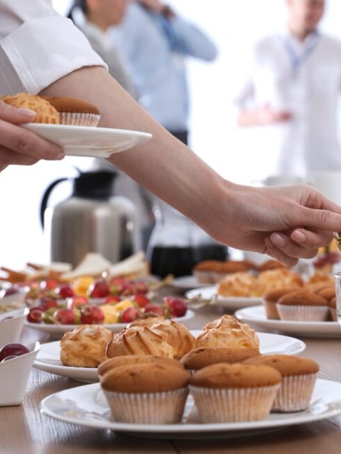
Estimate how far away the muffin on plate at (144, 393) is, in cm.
72.1
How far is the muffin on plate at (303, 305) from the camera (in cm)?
134.3
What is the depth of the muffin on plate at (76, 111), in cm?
100.4
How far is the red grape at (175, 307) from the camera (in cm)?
142.5
